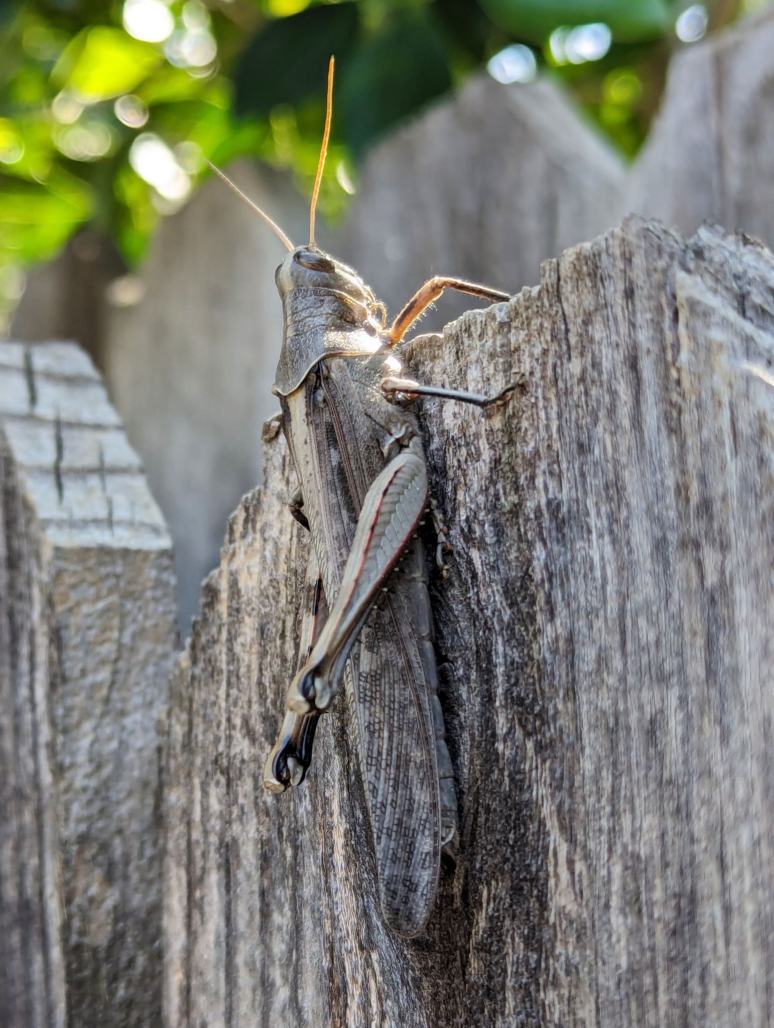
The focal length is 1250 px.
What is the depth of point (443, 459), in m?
0.090
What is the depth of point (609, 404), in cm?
8.0
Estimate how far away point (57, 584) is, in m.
0.110
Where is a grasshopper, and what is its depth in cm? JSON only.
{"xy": [367, 557], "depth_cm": 8.8}
